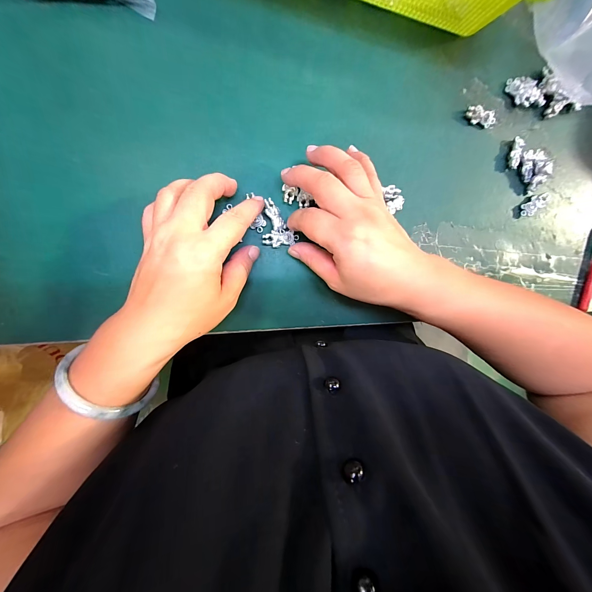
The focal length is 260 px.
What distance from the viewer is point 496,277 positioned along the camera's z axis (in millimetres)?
281

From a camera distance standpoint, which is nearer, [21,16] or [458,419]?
[458,419]

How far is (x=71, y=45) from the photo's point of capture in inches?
8.07

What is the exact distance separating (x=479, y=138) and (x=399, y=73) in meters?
0.103

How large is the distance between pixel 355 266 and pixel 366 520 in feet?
0.461

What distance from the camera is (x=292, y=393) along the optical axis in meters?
0.161

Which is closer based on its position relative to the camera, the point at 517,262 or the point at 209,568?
the point at 209,568

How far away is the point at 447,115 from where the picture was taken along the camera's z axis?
0.833ft

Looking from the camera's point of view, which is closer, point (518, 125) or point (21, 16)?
point (21, 16)

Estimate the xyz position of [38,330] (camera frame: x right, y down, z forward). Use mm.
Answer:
(-217, 29, 219)

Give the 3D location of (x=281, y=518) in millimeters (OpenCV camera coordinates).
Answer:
(-7, 102, 119)

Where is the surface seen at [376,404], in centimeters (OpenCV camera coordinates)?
(4.7, 6.4, 15.2)

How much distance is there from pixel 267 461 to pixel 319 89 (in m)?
0.295

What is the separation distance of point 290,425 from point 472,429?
0.342 ft

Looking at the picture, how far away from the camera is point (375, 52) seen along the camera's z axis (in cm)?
24.2

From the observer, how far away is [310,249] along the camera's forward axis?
0.728ft

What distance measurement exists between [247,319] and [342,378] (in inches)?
4.41

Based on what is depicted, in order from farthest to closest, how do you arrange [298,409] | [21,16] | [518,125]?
1. [518,125]
2. [21,16]
3. [298,409]

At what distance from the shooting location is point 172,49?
21.6cm

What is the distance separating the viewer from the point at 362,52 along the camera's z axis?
0.786 feet

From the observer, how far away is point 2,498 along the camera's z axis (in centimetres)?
17.6

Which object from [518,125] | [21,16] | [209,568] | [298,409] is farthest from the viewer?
[518,125]

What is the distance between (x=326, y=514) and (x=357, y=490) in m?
0.017
